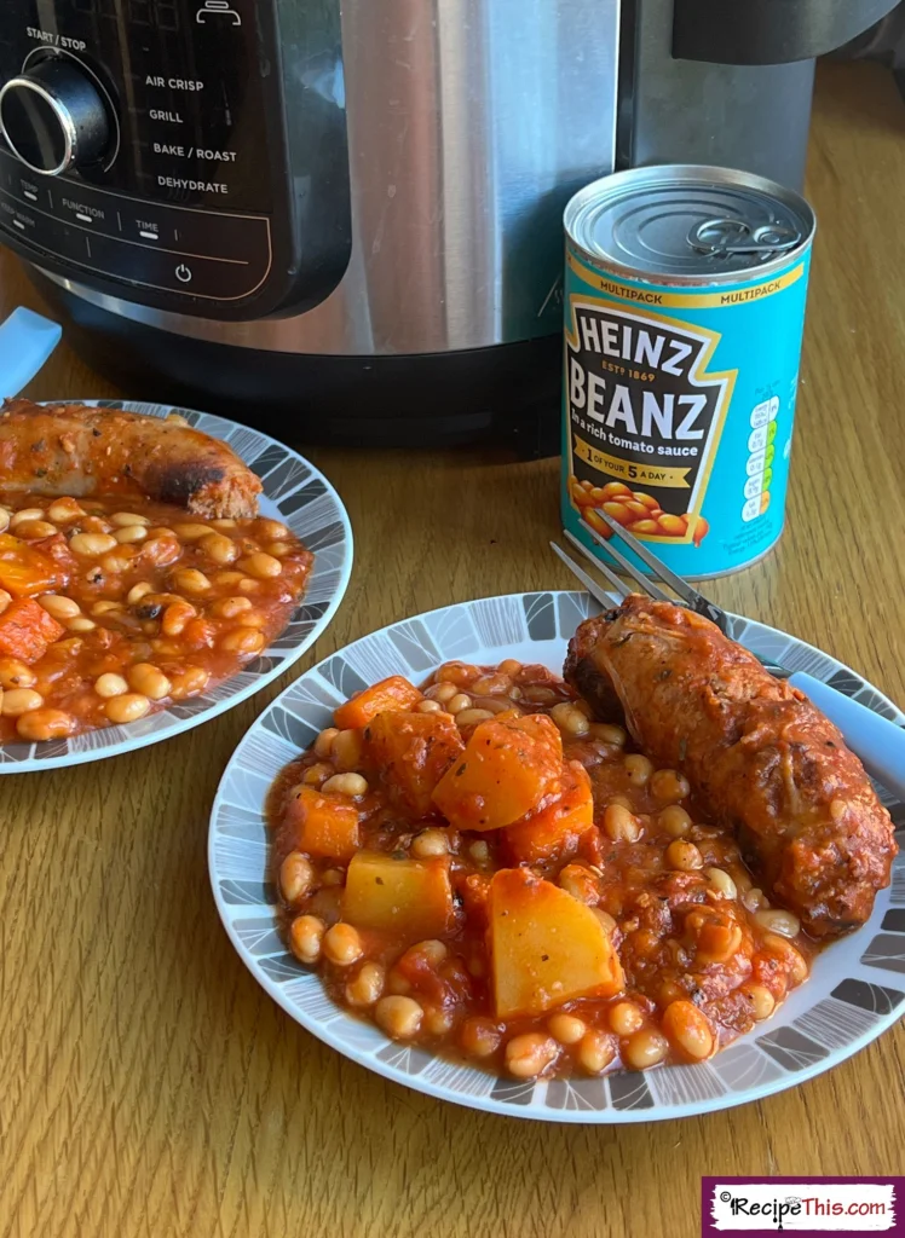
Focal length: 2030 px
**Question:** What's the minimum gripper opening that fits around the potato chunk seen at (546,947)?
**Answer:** 32 millimeters

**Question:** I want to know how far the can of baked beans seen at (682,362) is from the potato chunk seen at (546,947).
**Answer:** 202 millimeters

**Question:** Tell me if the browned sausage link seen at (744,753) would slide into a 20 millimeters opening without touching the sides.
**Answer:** No

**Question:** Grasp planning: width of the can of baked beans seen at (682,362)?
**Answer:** 74 millimeters

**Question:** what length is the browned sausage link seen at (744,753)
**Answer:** 106 millimeters

